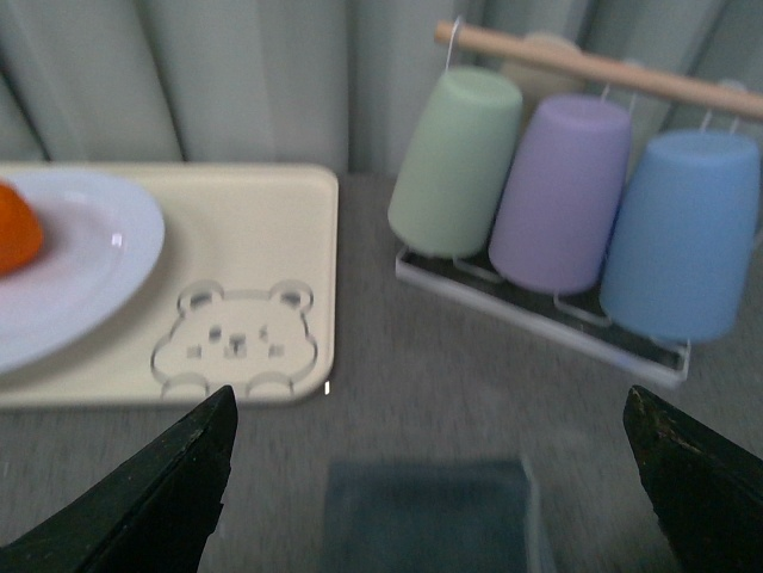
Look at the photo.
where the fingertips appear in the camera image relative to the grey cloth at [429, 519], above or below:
Above
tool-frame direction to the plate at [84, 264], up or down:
Down
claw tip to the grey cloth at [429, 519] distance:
0.185 metres
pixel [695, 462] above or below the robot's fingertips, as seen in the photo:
Below
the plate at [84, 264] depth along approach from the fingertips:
0.277 metres
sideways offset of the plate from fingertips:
Left by 0.259 metres
